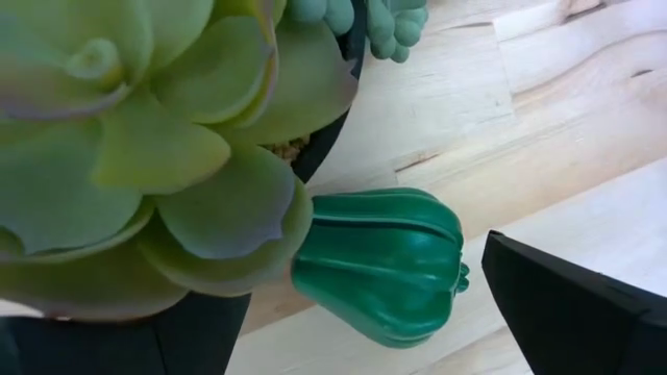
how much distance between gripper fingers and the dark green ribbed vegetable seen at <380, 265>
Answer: 1.3 cm
